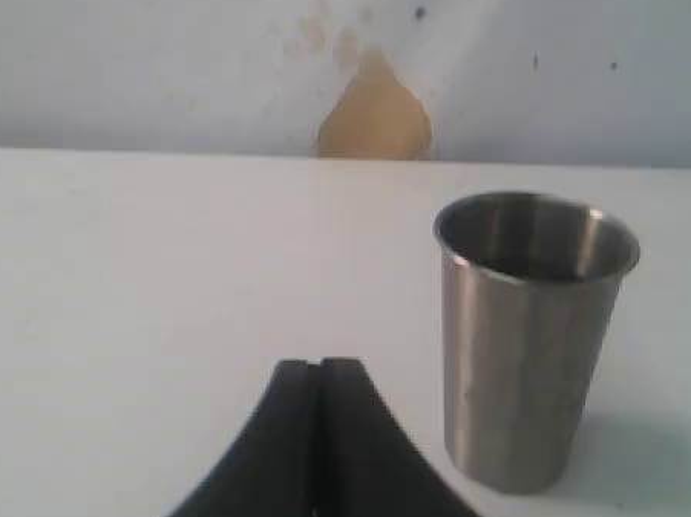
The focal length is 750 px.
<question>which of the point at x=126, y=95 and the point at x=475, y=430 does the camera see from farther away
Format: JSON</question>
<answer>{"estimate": "point at x=126, y=95"}</answer>
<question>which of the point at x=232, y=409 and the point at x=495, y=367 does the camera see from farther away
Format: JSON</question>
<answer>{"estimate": "point at x=232, y=409"}</answer>
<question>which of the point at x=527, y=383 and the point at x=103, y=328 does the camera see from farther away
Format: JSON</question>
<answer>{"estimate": "point at x=103, y=328"}</answer>
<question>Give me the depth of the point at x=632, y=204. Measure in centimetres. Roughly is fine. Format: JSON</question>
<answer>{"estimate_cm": 67}</answer>
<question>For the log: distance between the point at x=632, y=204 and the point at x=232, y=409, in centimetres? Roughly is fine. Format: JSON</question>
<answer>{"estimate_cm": 42}</answer>
